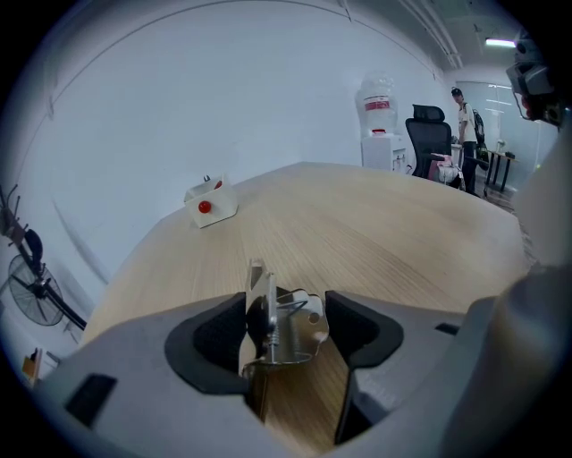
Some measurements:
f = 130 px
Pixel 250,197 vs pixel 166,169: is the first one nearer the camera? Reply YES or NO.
YES
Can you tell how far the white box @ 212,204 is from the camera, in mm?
315 millimeters
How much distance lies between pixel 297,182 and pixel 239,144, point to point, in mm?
523 millimeters
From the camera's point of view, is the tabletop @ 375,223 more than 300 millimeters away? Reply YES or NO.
NO
